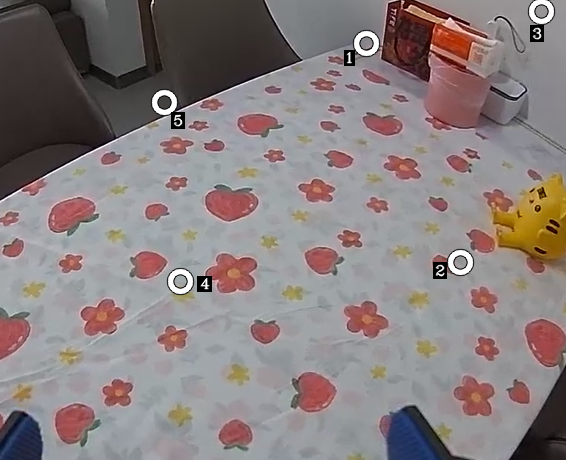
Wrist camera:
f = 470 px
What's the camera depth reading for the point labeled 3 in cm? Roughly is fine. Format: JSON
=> {"result_cm": 85}
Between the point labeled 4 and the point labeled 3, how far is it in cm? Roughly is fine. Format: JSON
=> {"result_cm": 94}
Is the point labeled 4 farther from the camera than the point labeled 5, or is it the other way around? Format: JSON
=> {"result": "point labeled 5"}
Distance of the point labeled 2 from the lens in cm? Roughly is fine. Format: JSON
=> {"result_cm": 66}
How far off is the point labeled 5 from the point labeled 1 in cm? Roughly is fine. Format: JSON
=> {"result_cm": 147}
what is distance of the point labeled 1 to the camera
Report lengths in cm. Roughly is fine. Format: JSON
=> {"result_cm": 121}
